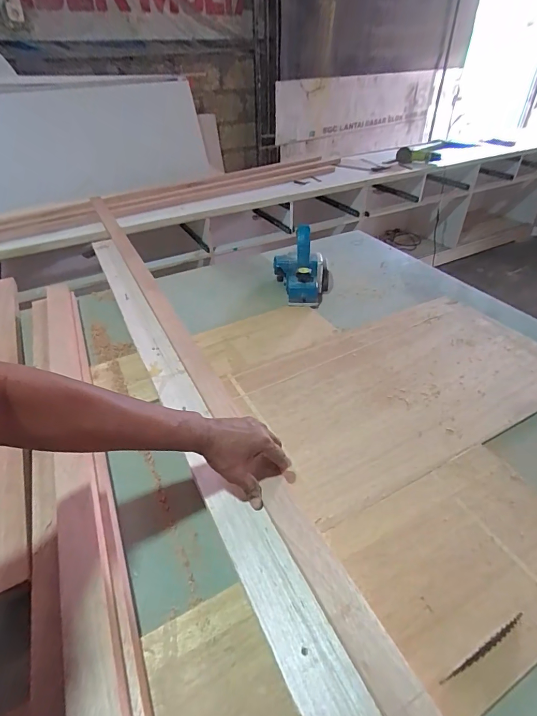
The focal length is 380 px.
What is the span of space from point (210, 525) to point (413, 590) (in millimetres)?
278

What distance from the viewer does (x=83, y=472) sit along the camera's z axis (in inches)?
21.57

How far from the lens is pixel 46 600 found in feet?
1.458

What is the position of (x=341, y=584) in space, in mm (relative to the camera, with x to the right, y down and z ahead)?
(87, 268, 445)

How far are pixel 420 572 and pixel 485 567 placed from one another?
86 millimetres

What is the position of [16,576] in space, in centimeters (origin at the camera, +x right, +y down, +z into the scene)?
(-30.9, 26.8, 46.2)

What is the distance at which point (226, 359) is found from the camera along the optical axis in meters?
0.826

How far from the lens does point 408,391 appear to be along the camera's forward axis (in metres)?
0.741

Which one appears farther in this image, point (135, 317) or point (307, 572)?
point (135, 317)

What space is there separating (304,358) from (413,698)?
568 millimetres

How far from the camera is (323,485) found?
0.585m

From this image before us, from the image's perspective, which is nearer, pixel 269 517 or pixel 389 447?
pixel 269 517

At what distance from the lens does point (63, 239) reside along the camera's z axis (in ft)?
5.502

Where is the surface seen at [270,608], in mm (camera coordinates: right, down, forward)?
(3, 295, 442)

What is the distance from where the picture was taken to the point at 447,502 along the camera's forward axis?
0.559 m

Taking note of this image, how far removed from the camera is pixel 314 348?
0.842 meters

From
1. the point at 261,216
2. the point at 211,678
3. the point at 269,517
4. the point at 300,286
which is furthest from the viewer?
the point at 261,216

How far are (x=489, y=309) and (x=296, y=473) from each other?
709 millimetres

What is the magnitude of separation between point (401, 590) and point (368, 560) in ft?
0.161

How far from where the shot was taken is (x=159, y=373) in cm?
77.2

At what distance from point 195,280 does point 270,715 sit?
97.5 cm

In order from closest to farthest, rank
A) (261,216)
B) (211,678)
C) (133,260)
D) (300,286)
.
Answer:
(211,678)
(300,286)
(133,260)
(261,216)
